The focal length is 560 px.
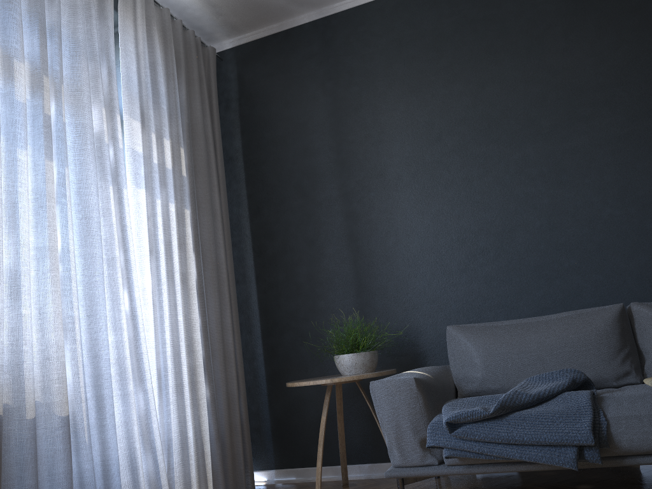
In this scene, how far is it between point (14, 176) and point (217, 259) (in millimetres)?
1394

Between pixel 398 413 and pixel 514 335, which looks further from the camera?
pixel 514 335

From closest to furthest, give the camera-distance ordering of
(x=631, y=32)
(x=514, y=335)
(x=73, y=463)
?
(x=73, y=463)
(x=514, y=335)
(x=631, y=32)

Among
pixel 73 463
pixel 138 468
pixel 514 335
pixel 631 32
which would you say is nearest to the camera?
pixel 73 463

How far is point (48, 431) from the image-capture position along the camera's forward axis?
196 cm

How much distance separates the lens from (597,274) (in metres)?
3.01

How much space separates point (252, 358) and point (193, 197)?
1149 mm

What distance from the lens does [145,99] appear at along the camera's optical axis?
9.35 feet

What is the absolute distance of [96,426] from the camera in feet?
7.13

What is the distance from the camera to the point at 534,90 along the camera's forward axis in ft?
10.7

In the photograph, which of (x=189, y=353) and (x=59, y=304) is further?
(x=189, y=353)

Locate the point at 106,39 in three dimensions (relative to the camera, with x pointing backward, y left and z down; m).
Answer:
(-2.64, 1.03, -1.00)

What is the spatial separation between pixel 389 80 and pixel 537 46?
2.90ft

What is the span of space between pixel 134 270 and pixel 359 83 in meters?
1.95

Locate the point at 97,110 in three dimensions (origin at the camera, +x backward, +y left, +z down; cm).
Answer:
(-248, 101, -63)

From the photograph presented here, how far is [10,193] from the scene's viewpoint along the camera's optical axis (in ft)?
6.55

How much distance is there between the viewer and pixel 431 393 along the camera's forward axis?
2.48 m

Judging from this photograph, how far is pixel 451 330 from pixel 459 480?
2.60 feet

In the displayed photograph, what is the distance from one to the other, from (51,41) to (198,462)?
6.60 feet

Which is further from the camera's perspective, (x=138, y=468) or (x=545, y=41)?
(x=545, y=41)

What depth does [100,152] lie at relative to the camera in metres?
2.45

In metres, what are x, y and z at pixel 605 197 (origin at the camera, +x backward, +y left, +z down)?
(-3.05, -1.51, -0.30)

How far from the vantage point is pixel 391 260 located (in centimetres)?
341
